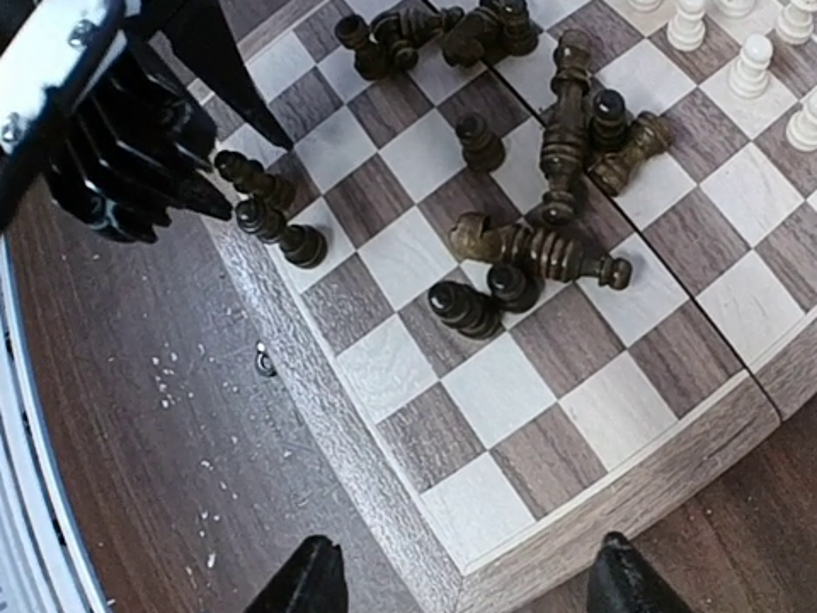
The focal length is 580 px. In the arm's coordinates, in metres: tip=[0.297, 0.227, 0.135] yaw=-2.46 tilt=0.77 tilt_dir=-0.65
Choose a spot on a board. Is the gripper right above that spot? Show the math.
Board: at (489, 460)
Spot straight below the gripper: (528, 503)
Gap right in the image ~ -0.013 m
Gap up in the image ~ 0.016 m
Image right, in the arm's axes = (cos(yaw), sin(yaw)) = (cos(-2.46), sin(-2.46)) = (-0.777, -0.630)
Image up, in the arm's axes = (-sin(yaw), cos(yaw)) = (0.630, -0.777)
Move = gap right * image right + gap up * image up = -0.013 * (-0.777, -0.630) + 0.016 * (0.630, -0.777) = (0.020, -0.004) m
Goal = tip + move = (0.297, 0.227) + (0.020, -0.004) = (0.317, 0.223) m
Distance to move = sqrt(0.020**2 + (-0.004)**2) = 0.02040 m
Lined up (within 0.02 m)? 0.02040 >= 0.02, so no
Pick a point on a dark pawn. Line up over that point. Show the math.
Dark pawn: at (470, 312)
Spot straight below the gripper: (528, 503)
Gap right in the image ~ -0.014 m
Gap up in the image ~ 0.064 m
Image right, in the arm's axes = (cos(yaw), sin(yaw)) = (cos(-2.46), sin(-2.46)) = (-0.777, -0.630)
Image up, in the arm's axes = (-sin(yaw), cos(yaw)) = (0.630, -0.777)
Move = gap right * image right + gap up * image up = -0.014 * (-0.777, -0.630) + 0.064 * (0.630, -0.777) = (0.051, -0.041) m
Goal = tip + move = (0.297, 0.227) + (0.051, -0.041) = (0.348, 0.186) m
Distance to move = sqrt(0.051**2 + (-0.041)**2) = 0.065 m
Lined up to begin with (within 0.02 m)? 0.065 >= 0.02, so no
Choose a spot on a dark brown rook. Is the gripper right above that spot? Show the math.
Dark brown rook: at (647, 137)
Spot straight below the gripper: (528, 503)
Gap right in the image ~ 0.051 m
Gap up in the image ~ 0.121 m
Image right, in the arm's axes = (cos(yaw), sin(yaw)) = (cos(-2.46), sin(-2.46)) = (-0.777, -0.630)
Image up, in the arm's axes = (-sin(yaw), cos(yaw)) = (0.630, -0.777)
Move = gap right * image right + gap up * image up = 0.051 * (-0.777, -0.630) + 0.121 * (0.630, -0.777) = (0.037, -0.126) m
Goal = tip + move = (0.297, 0.227) + (0.037, -0.126) = (0.334, 0.101) m
Distance to move = sqrt(0.037**2 + (-0.126)**2) = 0.131 m
Lined up (within 0.02 m)? 0.131 >= 0.02, so no
